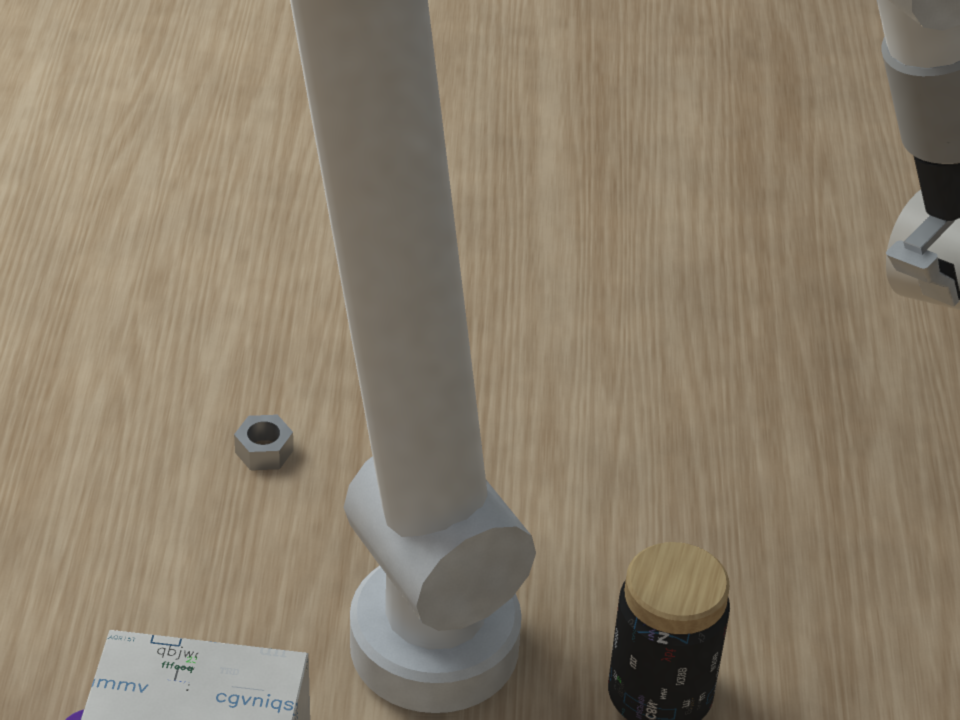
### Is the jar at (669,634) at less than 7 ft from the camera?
Yes.

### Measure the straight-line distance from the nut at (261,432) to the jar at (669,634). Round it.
Approx. 1 ft.

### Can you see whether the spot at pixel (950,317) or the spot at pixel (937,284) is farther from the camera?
The spot at pixel (950,317).

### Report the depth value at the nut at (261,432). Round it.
Approx. 4 ft.

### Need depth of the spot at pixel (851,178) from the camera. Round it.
Approx. 5 ft.

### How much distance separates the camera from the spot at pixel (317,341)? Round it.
Approx. 5 ft.

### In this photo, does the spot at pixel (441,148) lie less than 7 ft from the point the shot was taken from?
Yes.

